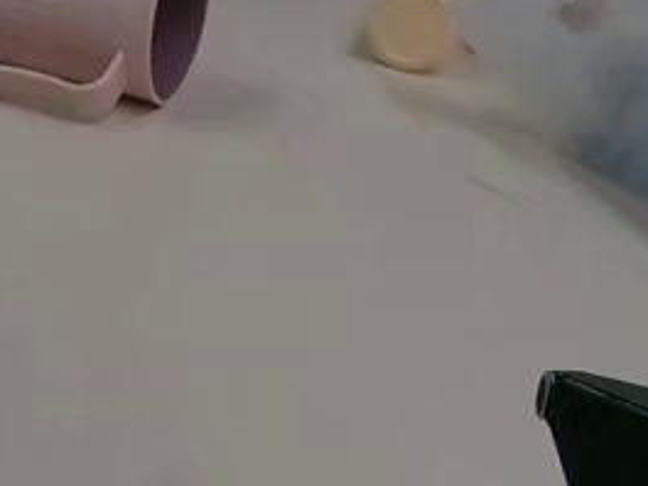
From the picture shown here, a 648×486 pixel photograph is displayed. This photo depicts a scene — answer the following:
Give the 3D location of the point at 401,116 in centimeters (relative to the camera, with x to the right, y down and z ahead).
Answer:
(3.8, -6.4, 51.1)

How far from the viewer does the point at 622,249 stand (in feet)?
1.355

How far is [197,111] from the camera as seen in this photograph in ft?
1.503

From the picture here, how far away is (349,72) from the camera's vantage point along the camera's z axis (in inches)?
22.17

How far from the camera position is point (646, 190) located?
47.1cm

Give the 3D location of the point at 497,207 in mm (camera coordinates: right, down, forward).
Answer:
(71, -14, 426)

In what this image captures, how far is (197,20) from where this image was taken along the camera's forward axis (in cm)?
48.7

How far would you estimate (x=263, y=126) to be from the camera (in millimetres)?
457

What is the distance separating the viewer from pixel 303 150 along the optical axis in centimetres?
44.1

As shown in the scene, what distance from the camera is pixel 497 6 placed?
485mm

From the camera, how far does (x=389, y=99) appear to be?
0.534 metres
